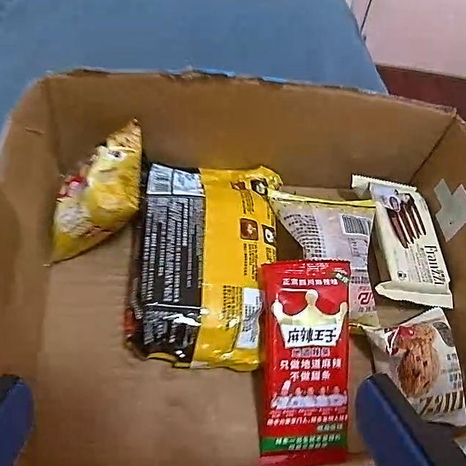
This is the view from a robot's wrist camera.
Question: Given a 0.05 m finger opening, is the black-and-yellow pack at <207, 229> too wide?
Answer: Yes

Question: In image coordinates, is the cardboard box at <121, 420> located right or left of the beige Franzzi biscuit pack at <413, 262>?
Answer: Left

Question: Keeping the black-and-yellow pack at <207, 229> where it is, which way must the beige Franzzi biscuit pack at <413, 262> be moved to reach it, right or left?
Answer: Left

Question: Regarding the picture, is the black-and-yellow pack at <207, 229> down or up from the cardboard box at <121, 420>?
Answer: Up

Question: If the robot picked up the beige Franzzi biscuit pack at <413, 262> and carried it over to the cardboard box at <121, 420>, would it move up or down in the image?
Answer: Down

